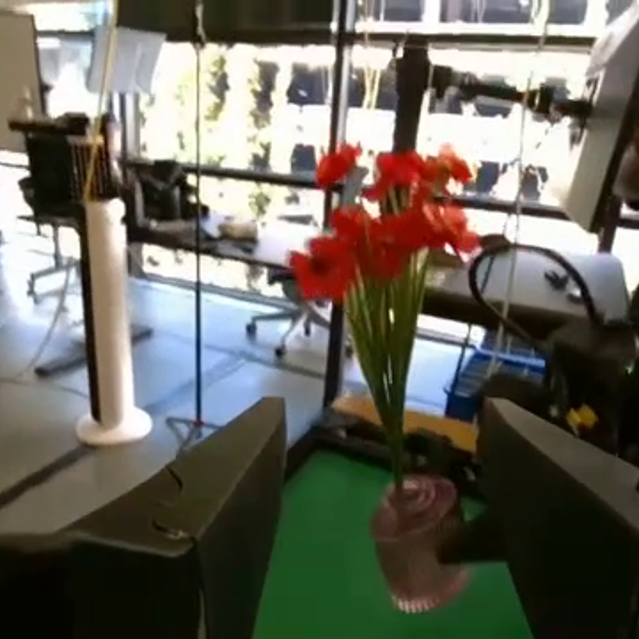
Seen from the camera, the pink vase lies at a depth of 369 mm.
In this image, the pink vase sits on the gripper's right.
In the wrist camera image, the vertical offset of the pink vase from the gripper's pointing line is 190 mm down.
